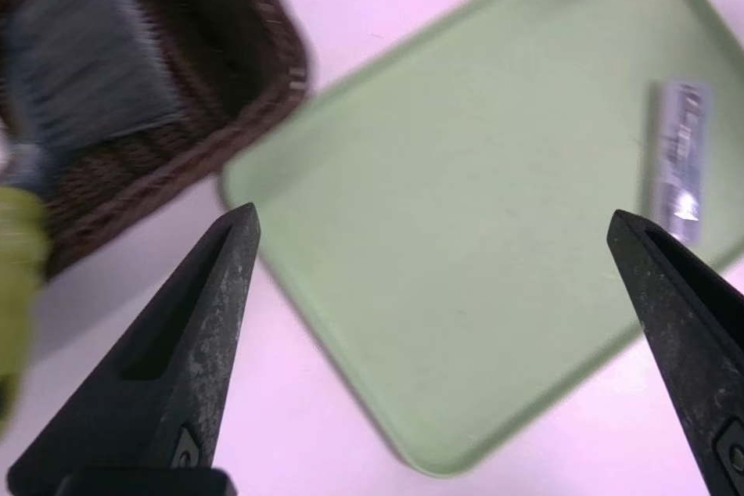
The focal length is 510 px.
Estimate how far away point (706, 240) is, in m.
0.38
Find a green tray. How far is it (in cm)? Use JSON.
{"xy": [438, 185], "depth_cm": 36.2}
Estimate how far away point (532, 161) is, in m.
0.37
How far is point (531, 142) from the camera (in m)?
0.37
